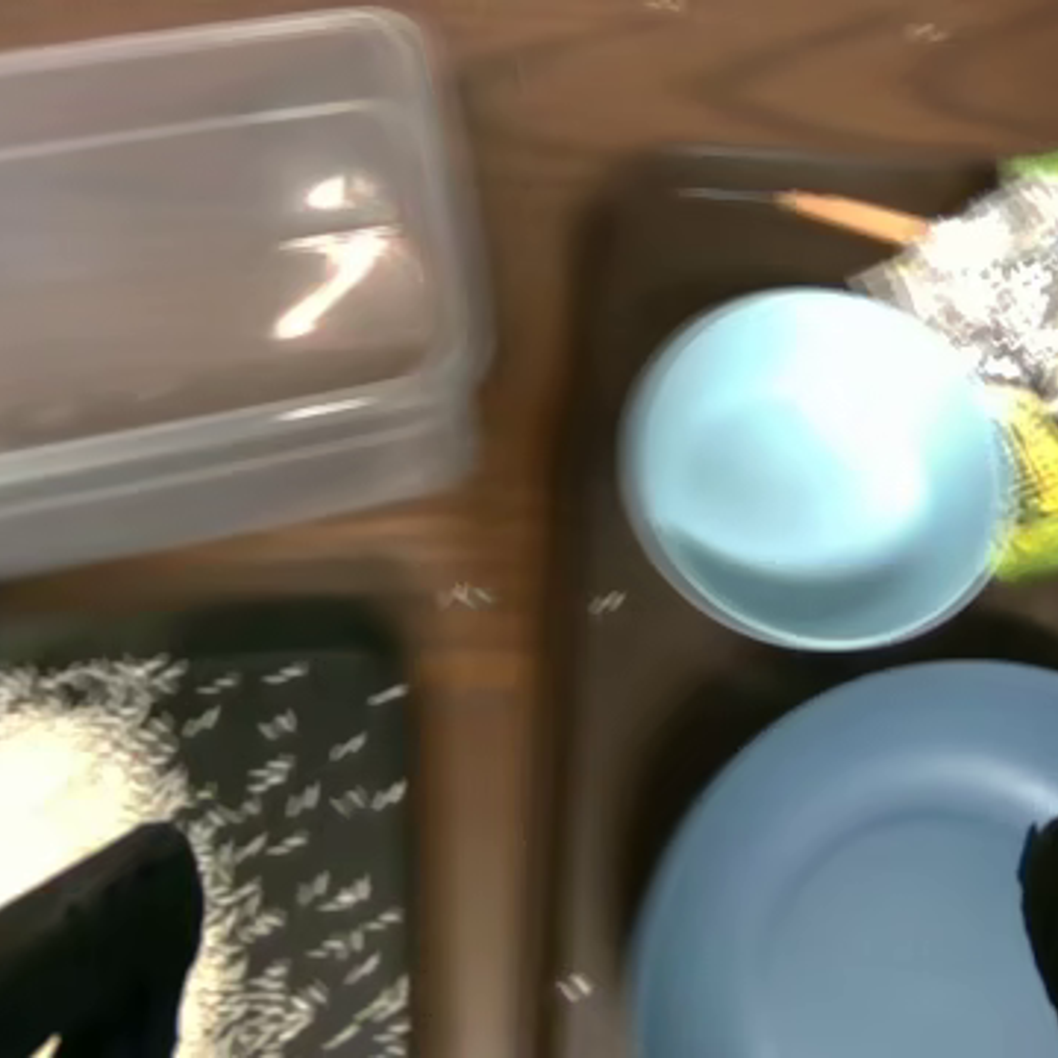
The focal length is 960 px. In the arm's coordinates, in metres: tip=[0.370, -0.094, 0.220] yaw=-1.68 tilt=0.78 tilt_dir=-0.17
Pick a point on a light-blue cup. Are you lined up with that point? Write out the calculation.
Light-blue cup: at (815, 454)
Going straight down, the gripper lands at: (572, 856)
Gap right in the picture ≈ 0.085 m
Gap up in the picture ≈ 0.139 m
Picture right, in the arm's axes = (cos(yaw), sin(yaw)) = (cos(-1.68), sin(-1.68)) = (-0.109, -0.994)
Picture up, in the arm's axes = (-sin(yaw), cos(yaw)) = (0.994, -0.109)
Move = gap right · picture right + gap up · picture up = 0.085 · (-0.109, -0.994) + 0.139 · (0.994, -0.109) = (0.129, -0.100) m
New position = tip + move = (0.370, -0.094) + (0.129, -0.100) = (0.499, -0.194) m
Length of the move = √(0.129² + (-0.100)²) = 0.163 m
Lined up (within 0.02 m)? 0.163 ≥ 0.02, so no
